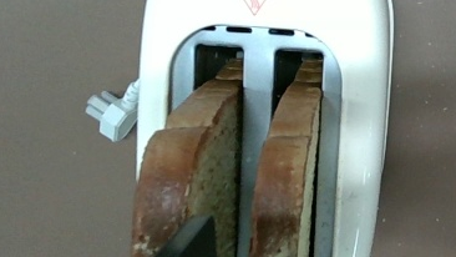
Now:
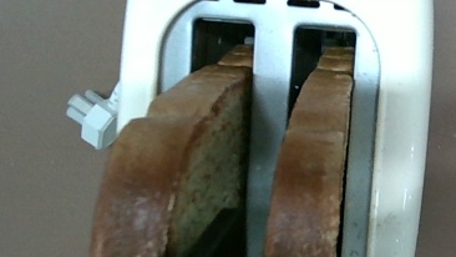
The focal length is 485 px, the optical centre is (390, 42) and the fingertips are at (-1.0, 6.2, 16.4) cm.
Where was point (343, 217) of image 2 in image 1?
[315, 197]
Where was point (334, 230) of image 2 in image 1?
[299, 208]
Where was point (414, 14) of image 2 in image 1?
[368, 39]
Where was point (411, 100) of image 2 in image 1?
[368, 107]
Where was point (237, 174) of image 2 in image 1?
[233, 165]
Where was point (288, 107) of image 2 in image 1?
[271, 112]
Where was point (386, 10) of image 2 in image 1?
[346, 37]
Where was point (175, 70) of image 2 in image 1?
[182, 84]
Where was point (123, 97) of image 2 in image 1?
[141, 105]
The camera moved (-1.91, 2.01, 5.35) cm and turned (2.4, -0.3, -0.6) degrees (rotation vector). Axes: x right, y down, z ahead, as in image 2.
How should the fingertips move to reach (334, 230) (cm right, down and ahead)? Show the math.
In image 1: (299, 208)
Lens distortion: small
Corrected for the turn = (299, 208) rotated by (-2.4, 0.3, 0.6) degrees = (298, 230)
Disparity in x = 298 - 334 = -36 px
Pixels from centre = 298 - 390 = -92 px
Depth = (focal length · move right - pixels from centre · move ahead) / disparity = (485 · (-1.91) - (-92) · 5.35) / (-36) = (-926.35 - (-492.2)) / (-36) = -434.15 / (-36) = 12.1 cm
Right of the camera = (x - centre x) · depth / focal length = (334 - 390) · 12.1 / 485 = -1.4 cm
Down from the camera = (y - centre y) · depth / focal length = (230 - 42) · 12.1 / 485 = 4.7 cm
From the fingertips = (right, down, depth) - fingertips = (-1.4, 4.7, 12.1) - (-1.0, 6.2, 16.4) = (-0.4, -1.5, -4.3) cm
Would closing now pinch that exact spot? no
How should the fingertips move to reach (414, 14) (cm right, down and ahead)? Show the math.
In image 1: (368, 39)
Lens distortion: small
Corrected for the turn = (368, 39) rotated by (-2.4, 0.3, 0.6) degrees = (370, 59)
Disparity in y = 59 - 14 = 45 px
Pixels from centre = 59 - 42 = 17 px
Depth = (focal length · move down - pixels from centre · move ahead) / disparity = (485 · 2.01 - 17 · 5.35) / 45 = (974.85 - 90.95) / 45 = 883.9 / 45 = 19.6 cm
Right of the camera = (x - centre x) · depth / focal length = (414 - 390) · 19.6 / 485 = 1.0 cm
Down from the camera = (y - centre y) · depth / focal length = (14 - 42) · 19.6 / 485 = -1.1 cm
From the fingertips = (right, down, depth) - fingertips = (1.0, -1.1, 19.6) - (-1.0, 6.2, 16.4) = (2.0, -7.3, 3.2) cm
Would closing now pinch that exact spot? no
